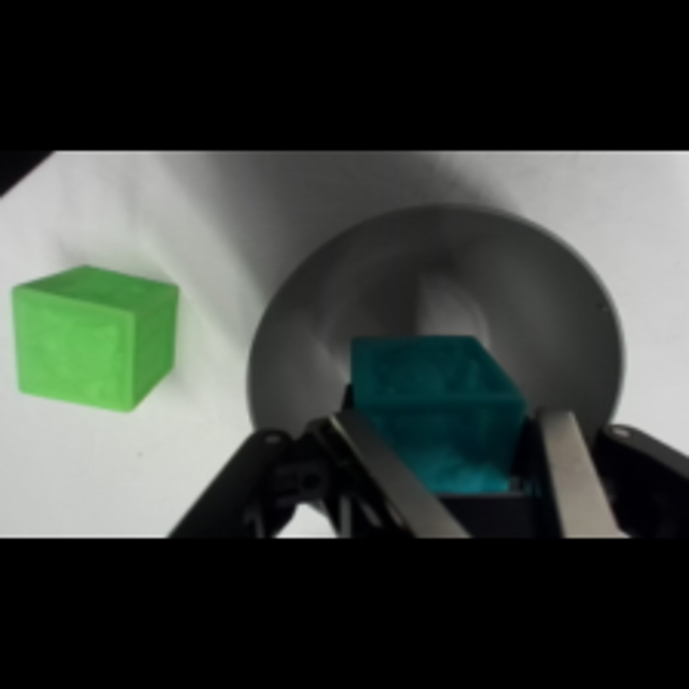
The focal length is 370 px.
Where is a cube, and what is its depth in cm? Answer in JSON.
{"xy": [90, 336], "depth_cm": 17.7}
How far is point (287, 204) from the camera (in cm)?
20.3
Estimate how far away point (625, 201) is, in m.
0.198
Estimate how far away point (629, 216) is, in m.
0.200
